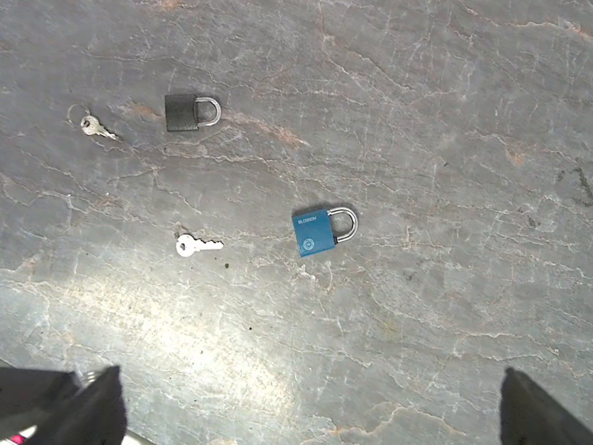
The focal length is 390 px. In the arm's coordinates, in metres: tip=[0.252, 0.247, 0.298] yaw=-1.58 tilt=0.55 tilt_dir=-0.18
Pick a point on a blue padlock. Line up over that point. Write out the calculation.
Blue padlock: at (321, 231)
Spot straight below the gripper: (277, 249)
Offset right in the picture ≈ 0.041 m
Offset up in the picture ≈ 0.016 m
Picture right, in the arm's axes = (cos(yaw), sin(yaw)) = (cos(-1.58), sin(-1.58)) = (-0.009, -1.000)
Picture up, in the arm's axes = (-sin(yaw), cos(yaw)) = (1.000, -0.009)
Move = offset right * picture right + offset up * picture up = 0.041 * (-0.009, -1.000) + 0.016 * (1.000, -0.009) = (0.016, -0.041) m
New position = tip + move = (0.252, 0.247) + (0.016, -0.041) = (0.268, 0.206) m
Distance to move = sqrt(0.016^2 + (-0.041)^2) = 0.044 m
Lined up to begin with (within 0.02 m)? 0.044 >= 0.02, so no
